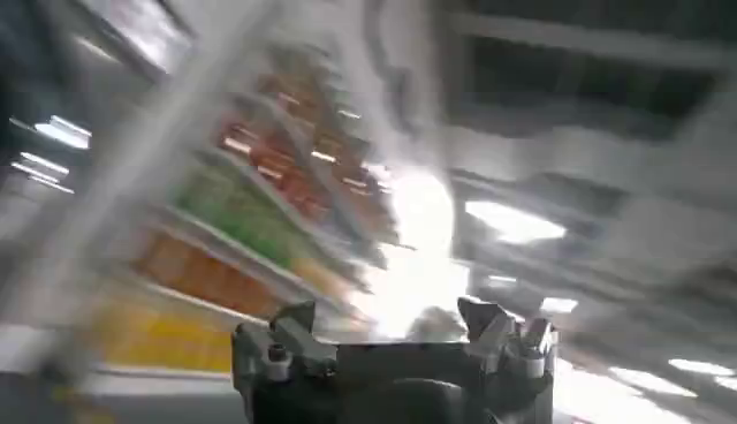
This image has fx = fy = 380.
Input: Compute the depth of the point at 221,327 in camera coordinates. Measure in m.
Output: about 1.97 metres
